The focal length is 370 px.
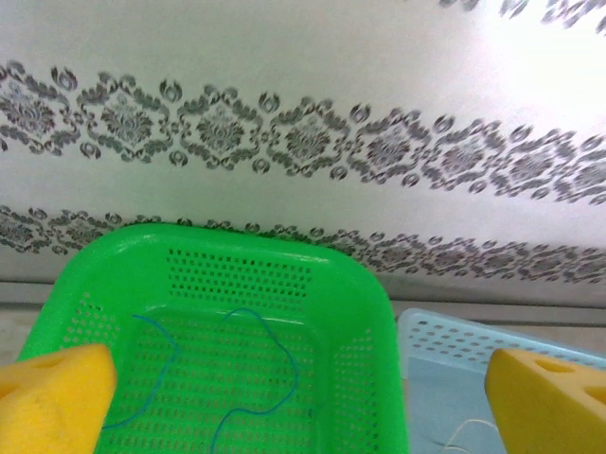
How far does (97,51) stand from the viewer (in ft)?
0.662

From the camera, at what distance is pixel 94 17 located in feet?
0.616

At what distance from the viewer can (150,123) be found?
242 millimetres

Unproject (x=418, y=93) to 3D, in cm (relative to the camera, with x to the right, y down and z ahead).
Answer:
(7.6, -8.6, 23.2)

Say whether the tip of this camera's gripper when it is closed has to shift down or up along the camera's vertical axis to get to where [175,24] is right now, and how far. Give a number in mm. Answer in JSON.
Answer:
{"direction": "up", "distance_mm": 142}

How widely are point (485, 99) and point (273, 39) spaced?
0.141 m

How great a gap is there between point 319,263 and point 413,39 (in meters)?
0.191

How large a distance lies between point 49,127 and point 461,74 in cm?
26.2

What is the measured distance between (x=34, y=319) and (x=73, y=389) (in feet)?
1.172

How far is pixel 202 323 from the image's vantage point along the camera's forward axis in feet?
1.216

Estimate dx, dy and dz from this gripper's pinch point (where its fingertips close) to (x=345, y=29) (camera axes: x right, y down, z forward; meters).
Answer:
(0.025, -0.142, 0.105)

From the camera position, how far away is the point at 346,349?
1.114ft

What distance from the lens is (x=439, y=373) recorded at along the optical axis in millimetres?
384

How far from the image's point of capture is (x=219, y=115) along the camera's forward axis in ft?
0.787

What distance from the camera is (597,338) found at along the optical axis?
1.495ft

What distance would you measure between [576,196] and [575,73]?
0.449ft

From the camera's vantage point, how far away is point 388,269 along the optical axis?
405 mm

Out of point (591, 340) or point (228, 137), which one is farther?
point (591, 340)

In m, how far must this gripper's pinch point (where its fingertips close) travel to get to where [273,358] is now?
0.285

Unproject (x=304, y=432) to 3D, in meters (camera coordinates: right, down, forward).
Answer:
(0.007, 0.181, 0.331)

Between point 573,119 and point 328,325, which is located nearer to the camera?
point 573,119

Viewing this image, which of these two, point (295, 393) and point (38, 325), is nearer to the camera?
point (38, 325)

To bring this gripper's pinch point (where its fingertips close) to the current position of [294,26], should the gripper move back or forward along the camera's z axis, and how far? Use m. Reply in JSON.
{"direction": "forward", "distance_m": 0.103}

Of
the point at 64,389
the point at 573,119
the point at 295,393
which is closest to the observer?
the point at 64,389

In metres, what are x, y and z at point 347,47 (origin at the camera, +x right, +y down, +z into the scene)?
(0.028, -0.102, 0.207)

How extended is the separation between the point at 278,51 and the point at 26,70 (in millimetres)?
143

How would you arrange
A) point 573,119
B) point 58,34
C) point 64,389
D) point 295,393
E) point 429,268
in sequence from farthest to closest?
point 429,268 > point 295,393 > point 573,119 > point 58,34 > point 64,389
